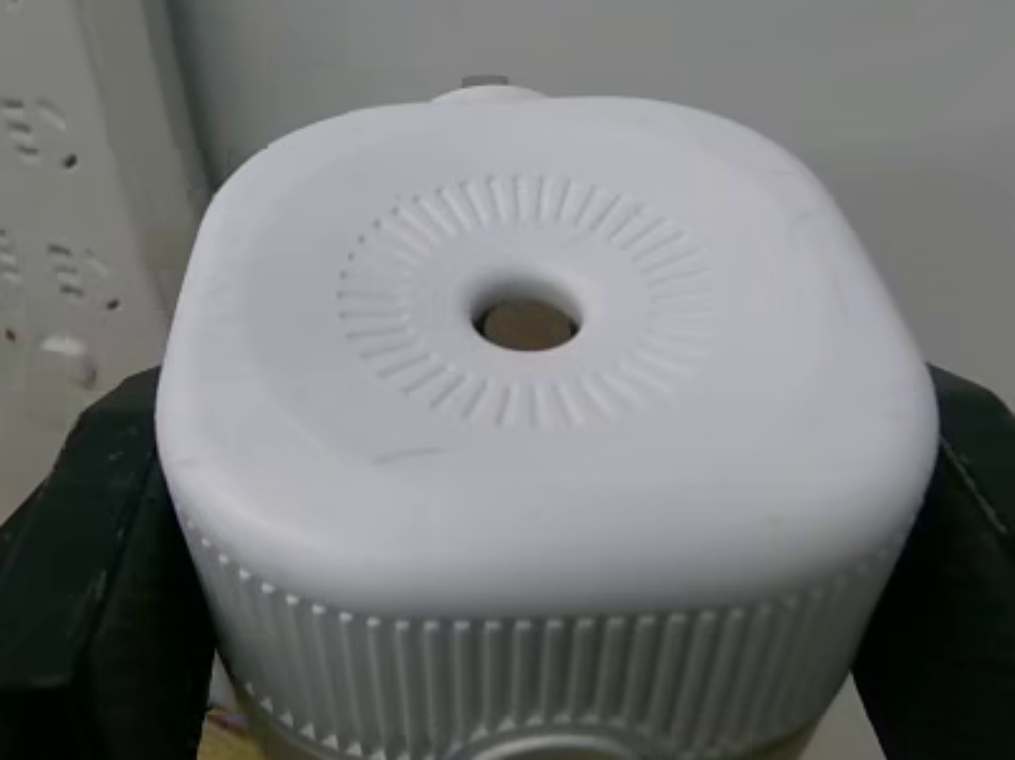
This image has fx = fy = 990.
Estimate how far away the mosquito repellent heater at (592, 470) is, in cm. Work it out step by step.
True size ≈ 5.0 cm
Edge pixels: (165, 470), (927, 470)
Size in the image = 927 - 165 = 762 px
Depth = focal length × true size / size in the image = 990 × 5.0 / 762 = 6.5 cm
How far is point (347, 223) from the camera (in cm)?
8.3
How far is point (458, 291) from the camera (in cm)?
7.8
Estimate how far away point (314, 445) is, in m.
0.064
